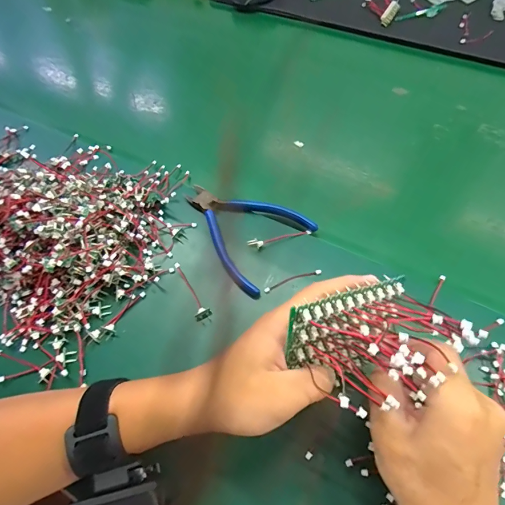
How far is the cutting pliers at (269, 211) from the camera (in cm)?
38.0
